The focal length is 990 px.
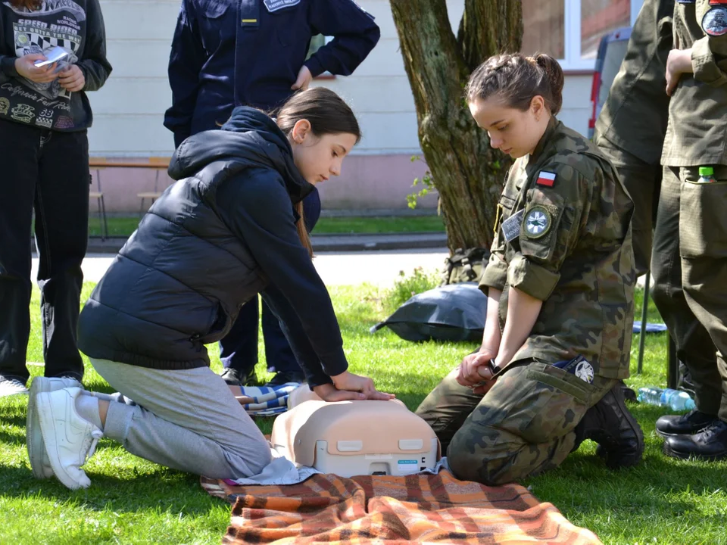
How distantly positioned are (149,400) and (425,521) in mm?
985

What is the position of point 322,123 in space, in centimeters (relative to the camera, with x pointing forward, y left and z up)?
(326, 13, 49)

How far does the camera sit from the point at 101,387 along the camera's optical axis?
4.77m

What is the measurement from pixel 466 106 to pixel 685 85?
3.13 metres

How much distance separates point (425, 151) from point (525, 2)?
10369mm

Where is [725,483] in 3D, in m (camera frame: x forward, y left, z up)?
(3.28, -1.20, -0.70)

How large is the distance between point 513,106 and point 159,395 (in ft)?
4.85

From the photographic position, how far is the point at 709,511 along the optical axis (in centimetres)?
300

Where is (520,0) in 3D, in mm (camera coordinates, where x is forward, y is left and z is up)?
(6716, -1065, 1845)

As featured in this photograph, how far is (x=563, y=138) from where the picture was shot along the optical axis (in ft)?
10.9

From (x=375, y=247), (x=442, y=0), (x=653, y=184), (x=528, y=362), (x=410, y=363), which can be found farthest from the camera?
(x=375, y=247)

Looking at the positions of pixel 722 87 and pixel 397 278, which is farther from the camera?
pixel 397 278

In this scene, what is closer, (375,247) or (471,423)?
(471,423)

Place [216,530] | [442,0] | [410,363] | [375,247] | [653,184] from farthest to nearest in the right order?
[375,247]
[442,0]
[410,363]
[653,184]
[216,530]

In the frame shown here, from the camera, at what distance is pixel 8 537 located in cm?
268

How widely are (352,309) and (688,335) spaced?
383 centimetres

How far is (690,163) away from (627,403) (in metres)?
1.35

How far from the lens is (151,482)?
3.22 meters

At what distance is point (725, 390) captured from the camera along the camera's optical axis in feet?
11.7

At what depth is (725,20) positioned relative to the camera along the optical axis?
3319 mm

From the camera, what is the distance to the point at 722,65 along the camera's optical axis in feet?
11.1

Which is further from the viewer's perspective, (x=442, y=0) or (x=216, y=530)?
(x=442, y=0)

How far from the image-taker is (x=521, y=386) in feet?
10.6
